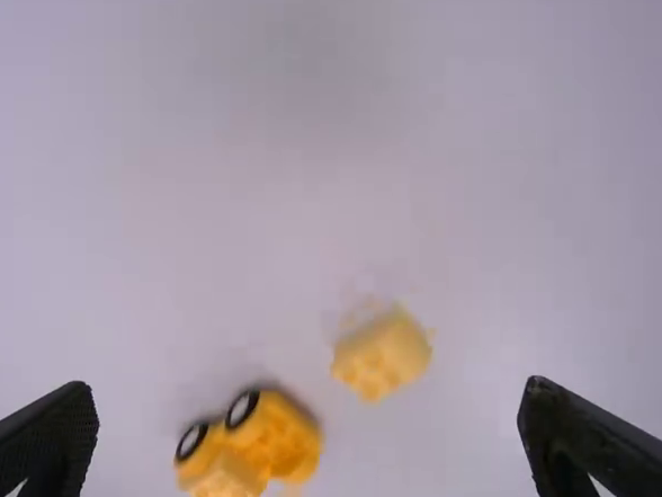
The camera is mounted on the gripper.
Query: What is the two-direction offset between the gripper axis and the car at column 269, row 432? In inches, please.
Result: left by 0.8 inches, then down by 5.7 inches
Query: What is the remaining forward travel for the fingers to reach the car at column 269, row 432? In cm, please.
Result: about 11.8 centimetres
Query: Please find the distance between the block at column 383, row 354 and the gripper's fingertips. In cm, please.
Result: about 15.0 centimetres
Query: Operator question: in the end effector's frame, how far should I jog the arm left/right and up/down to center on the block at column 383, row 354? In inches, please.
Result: right by 1.6 inches, then down by 3.3 inches
